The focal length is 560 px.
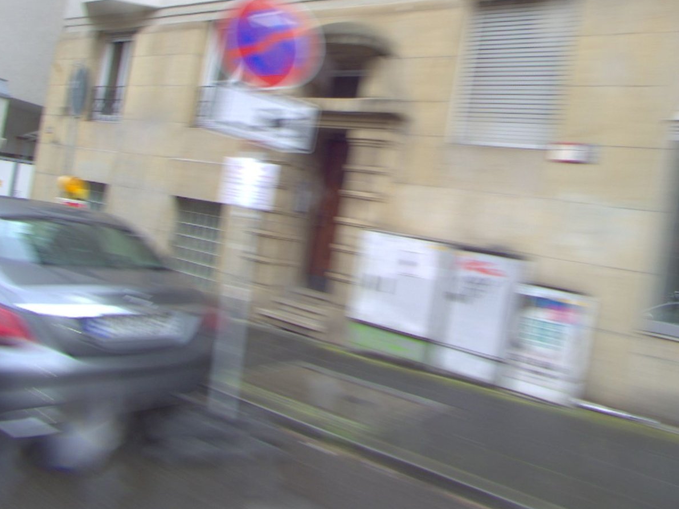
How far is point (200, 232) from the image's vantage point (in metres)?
9.82

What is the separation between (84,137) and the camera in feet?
39.1

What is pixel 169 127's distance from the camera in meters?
10.2

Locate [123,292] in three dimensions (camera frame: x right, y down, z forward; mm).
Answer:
(-1275, 219, 3592)

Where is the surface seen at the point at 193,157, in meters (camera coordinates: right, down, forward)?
(-2.37, -1.56, 9.74)

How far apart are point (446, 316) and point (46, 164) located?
10.1m

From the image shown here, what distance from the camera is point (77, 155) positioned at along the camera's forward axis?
1186cm

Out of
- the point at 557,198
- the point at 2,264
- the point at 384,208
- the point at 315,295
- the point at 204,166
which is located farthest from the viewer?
the point at 204,166

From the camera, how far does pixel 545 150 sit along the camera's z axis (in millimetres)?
6174

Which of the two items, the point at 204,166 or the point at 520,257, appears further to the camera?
the point at 204,166

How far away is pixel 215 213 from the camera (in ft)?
31.9

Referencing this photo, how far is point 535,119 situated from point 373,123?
2047 millimetres

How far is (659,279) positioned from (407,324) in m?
2.72

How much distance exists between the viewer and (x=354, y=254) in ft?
23.8

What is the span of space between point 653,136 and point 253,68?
3938 mm

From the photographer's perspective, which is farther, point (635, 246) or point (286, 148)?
point (635, 246)

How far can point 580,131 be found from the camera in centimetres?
568

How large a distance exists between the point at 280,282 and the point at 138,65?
5303mm

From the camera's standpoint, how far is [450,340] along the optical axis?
6058mm

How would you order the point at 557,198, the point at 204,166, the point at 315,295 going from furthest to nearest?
the point at 204,166 > the point at 315,295 > the point at 557,198

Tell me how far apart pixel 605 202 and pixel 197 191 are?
653 cm

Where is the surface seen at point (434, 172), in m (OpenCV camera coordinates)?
(1.17, -0.96, 6.79)

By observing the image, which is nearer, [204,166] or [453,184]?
[453,184]
